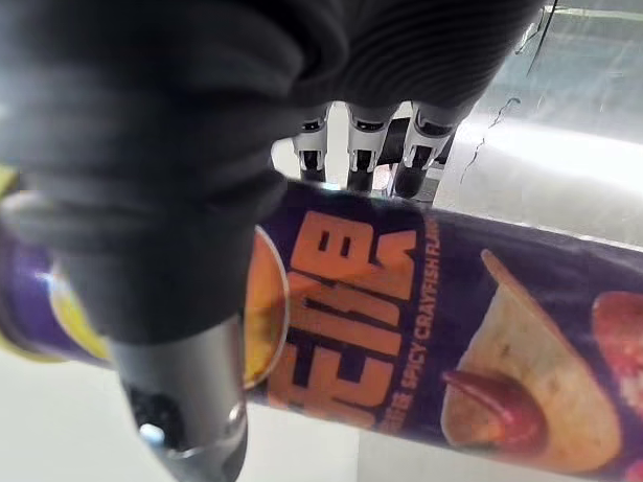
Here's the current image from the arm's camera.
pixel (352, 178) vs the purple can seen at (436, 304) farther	pixel (352, 178)
